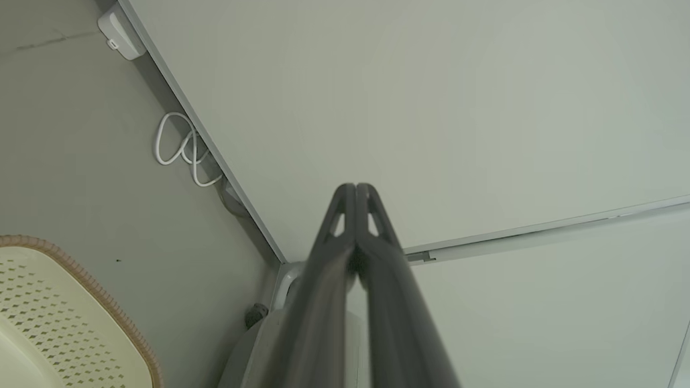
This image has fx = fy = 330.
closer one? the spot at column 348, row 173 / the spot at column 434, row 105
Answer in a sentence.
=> Between the spot at column 434, row 105 and the spot at column 348, row 173, the nearer to the camera turns out to be the spot at column 434, row 105.
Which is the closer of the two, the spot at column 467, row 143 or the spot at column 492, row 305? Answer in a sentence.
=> In the comparison between the spot at column 467, row 143 and the spot at column 492, row 305, the closer to the camera is the spot at column 467, row 143.
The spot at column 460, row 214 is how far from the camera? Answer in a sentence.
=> From the viewpoint of this photo, the spot at column 460, row 214 is 830 mm away.
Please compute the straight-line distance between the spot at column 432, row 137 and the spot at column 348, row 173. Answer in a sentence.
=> The segment joining the spot at column 432, row 137 and the spot at column 348, row 173 has a length of 215 mm.
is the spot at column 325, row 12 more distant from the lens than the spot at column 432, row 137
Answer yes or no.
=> No.
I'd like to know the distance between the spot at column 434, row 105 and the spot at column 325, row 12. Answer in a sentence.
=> The distance from the spot at column 434, row 105 to the spot at column 325, row 12 is 282 mm.
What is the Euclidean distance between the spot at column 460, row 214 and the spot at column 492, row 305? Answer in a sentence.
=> Going straight from the spot at column 460, row 214 to the spot at column 492, row 305 covers 387 mm.
